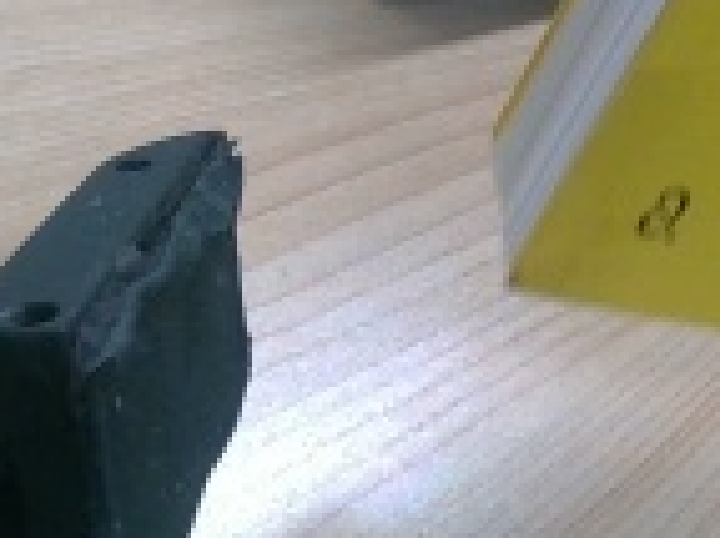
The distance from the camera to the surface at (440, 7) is 12.2 in.
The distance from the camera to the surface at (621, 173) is 6.0 in.
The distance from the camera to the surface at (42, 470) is 3.1 in.
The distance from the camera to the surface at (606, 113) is 5.7 in.
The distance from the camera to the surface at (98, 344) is 3.1 in.
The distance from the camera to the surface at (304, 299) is 8.9 in.
